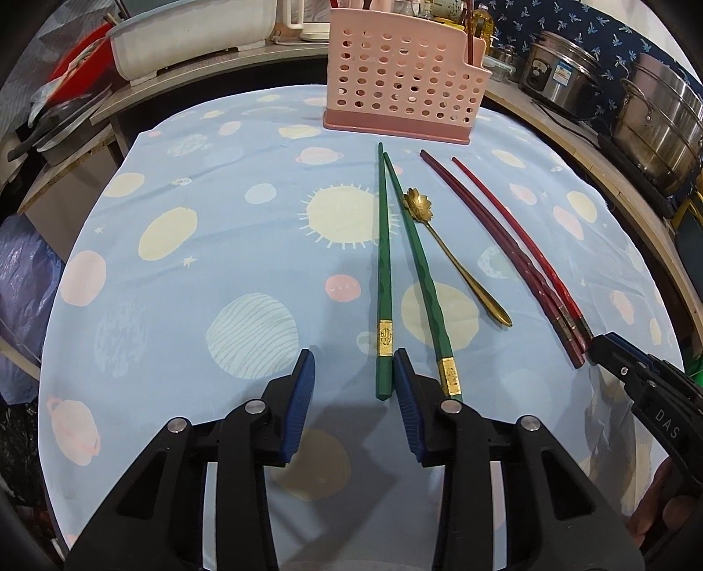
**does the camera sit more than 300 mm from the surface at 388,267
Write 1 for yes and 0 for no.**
0

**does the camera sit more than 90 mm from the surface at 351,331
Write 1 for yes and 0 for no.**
1

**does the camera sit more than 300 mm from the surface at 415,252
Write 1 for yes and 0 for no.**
0

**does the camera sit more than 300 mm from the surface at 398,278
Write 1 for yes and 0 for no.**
0

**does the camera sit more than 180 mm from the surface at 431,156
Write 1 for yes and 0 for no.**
1

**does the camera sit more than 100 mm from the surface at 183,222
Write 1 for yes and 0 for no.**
1

